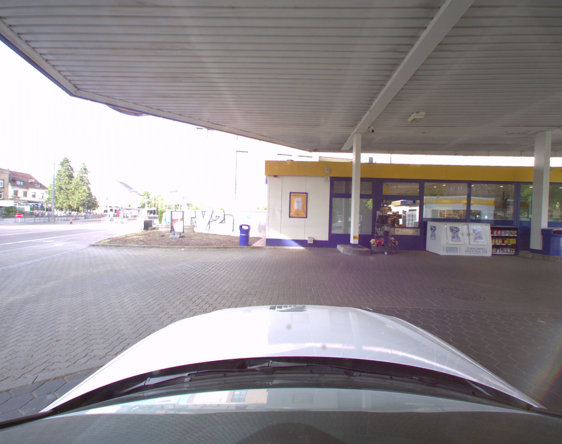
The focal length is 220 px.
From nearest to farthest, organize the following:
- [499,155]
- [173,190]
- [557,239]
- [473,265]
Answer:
[473,265] → [557,239] → [499,155] → [173,190]

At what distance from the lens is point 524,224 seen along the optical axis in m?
8.92

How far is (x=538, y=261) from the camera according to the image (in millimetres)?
7316

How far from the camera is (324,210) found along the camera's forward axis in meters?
9.29

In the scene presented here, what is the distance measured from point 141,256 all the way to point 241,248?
374cm

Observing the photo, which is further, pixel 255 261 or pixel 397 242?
pixel 397 242

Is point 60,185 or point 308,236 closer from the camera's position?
point 308,236

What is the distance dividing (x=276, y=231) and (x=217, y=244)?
9.39 feet

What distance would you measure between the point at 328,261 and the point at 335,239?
261cm

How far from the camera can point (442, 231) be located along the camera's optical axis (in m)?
8.23

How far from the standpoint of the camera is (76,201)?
2467 inches

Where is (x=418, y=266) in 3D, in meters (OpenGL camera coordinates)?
(4.03, -1.28, -6.50)

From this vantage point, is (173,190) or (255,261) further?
(173,190)

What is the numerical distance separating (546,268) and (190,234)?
17049 millimetres

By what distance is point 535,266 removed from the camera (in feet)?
22.0

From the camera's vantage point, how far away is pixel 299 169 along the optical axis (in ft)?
30.2

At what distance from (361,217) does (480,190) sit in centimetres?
752

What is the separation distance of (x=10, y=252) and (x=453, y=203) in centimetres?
2271

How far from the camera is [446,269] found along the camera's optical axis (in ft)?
20.6

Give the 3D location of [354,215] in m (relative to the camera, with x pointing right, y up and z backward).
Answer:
(2.75, 0.23, -8.31)

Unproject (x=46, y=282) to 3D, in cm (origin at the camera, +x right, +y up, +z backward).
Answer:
(-567, -143, -555)

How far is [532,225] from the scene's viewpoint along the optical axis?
8267 millimetres

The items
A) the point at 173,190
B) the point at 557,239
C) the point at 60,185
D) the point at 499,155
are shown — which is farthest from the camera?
the point at 60,185
